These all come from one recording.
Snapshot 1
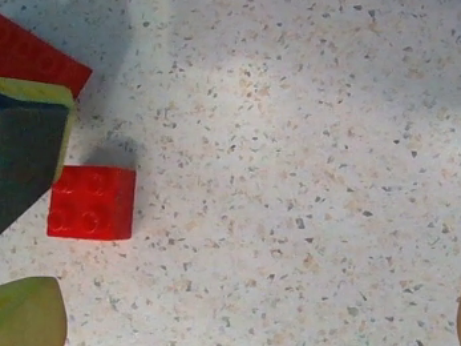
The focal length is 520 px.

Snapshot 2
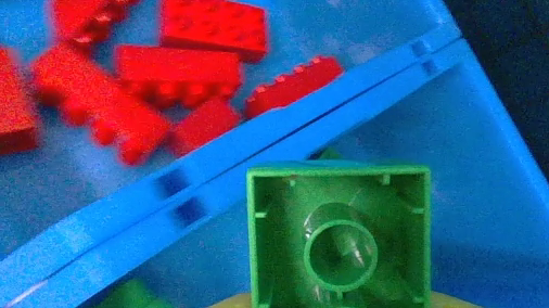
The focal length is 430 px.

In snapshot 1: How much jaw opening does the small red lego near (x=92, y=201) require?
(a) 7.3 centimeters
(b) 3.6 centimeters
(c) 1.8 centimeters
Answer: (b) 3.6 centimeters
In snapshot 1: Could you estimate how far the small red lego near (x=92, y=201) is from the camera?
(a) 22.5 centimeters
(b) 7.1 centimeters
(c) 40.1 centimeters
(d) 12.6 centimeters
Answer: (a) 22.5 centimeters
